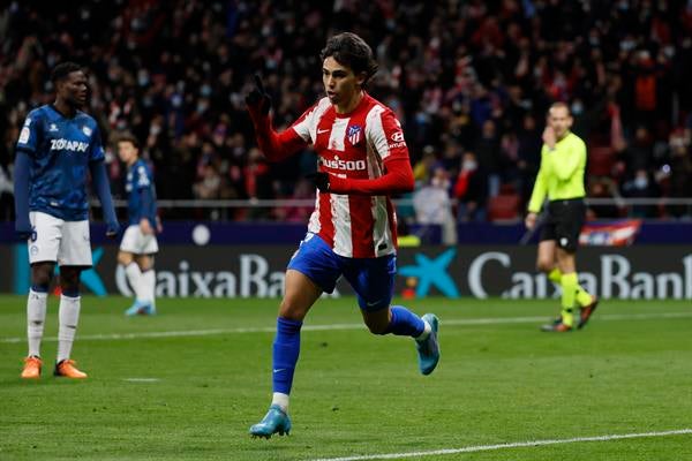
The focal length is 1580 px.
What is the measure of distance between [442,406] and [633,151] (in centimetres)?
1747

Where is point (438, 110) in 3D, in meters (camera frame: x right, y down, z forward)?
(1.78, -2.31, 30.38)

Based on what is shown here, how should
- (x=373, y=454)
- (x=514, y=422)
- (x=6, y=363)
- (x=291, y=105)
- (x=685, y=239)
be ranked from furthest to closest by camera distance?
(x=291, y=105)
(x=685, y=239)
(x=6, y=363)
(x=514, y=422)
(x=373, y=454)

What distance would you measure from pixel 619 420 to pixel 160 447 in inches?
121

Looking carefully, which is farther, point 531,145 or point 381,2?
point 381,2

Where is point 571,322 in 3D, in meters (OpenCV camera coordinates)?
(2.59, 1.05, 18.14)

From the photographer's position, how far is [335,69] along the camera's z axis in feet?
30.2

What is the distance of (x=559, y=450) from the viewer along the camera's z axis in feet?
28.0

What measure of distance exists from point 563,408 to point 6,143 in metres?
21.9

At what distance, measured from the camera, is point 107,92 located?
33156mm

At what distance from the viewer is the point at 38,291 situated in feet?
42.4

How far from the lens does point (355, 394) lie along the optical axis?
37.9ft

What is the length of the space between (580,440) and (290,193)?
21.7 metres

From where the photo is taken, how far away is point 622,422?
9.90 metres

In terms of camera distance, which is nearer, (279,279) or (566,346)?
(566,346)

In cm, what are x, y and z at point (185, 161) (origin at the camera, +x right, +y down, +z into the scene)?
(-304, -130, 2991)

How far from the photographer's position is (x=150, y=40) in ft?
116

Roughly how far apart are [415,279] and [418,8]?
28.7 feet

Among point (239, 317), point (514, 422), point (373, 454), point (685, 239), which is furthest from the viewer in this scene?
point (685, 239)

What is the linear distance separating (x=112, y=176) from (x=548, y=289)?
8.94 metres

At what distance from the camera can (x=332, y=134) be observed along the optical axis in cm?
940

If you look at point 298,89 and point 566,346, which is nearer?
point 566,346

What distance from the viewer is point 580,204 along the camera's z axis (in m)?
18.4
